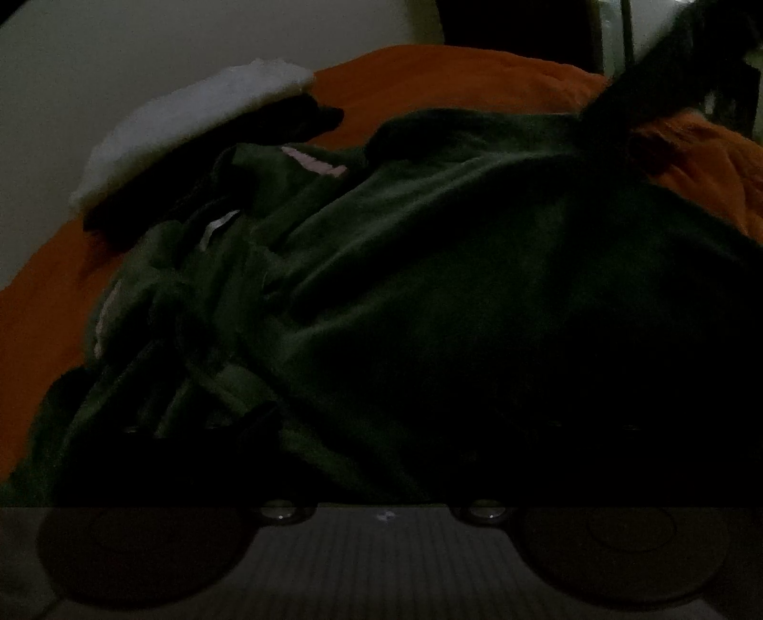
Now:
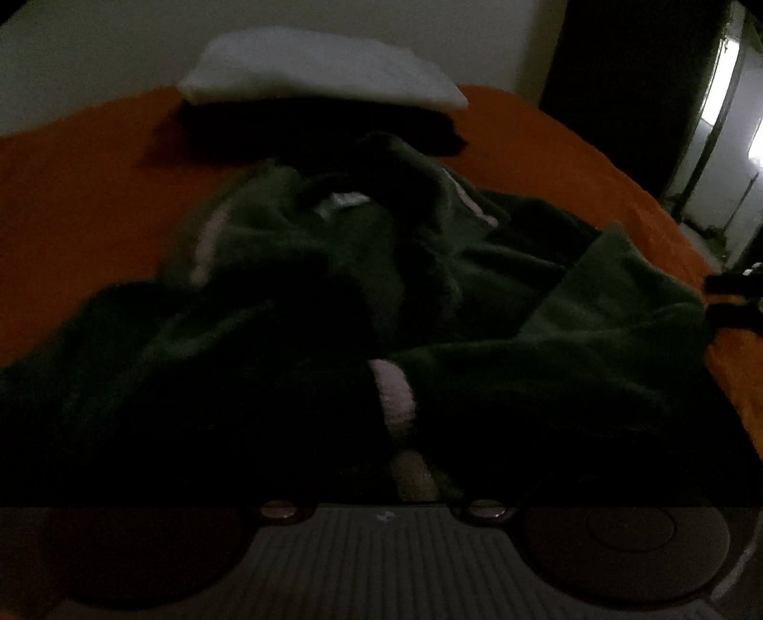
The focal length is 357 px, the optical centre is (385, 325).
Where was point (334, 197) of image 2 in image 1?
[210, 226]
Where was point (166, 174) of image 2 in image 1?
[97, 277]
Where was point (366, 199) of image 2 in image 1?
[235, 213]
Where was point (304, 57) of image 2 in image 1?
[158, 122]
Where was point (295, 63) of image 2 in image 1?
[149, 132]
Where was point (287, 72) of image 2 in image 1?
[141, 145]
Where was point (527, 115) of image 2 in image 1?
[410, 56]
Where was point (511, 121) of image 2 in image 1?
[393, 69]
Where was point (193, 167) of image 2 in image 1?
[115, 260]
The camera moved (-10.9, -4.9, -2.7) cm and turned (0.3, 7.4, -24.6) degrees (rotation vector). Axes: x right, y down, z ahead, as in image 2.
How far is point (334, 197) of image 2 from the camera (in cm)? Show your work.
In image 1: (210, 226)
Lens distortion: too large to triangulate
Depth by eye ~ 32.0 cm
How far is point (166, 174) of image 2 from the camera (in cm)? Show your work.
In image 1: (97, 277)
Lens distortion: too large to triangulate
Depth by eye ~ 34.7 cm
